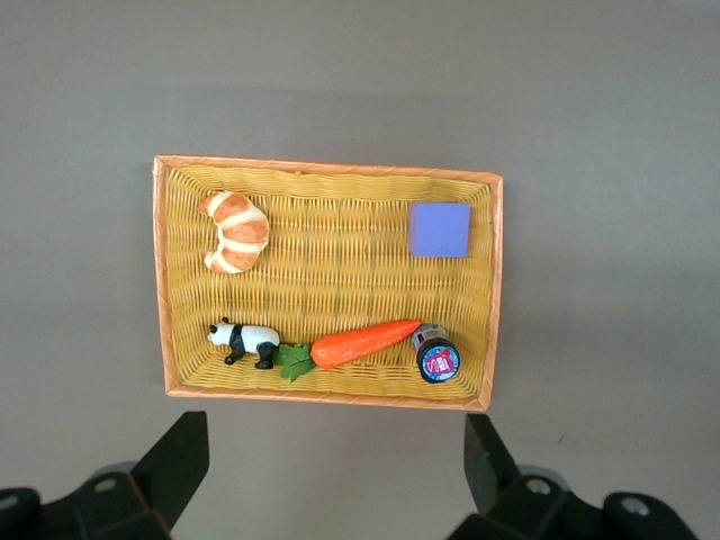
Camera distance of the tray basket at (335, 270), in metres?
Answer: 0.565 m
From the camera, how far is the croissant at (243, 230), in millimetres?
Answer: 505 mm
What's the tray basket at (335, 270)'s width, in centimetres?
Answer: 27.9 cm
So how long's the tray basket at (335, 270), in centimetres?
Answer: 39.9 cm
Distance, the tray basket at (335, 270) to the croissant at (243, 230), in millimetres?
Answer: 128 mm
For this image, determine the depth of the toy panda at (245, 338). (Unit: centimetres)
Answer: 54.7 cm
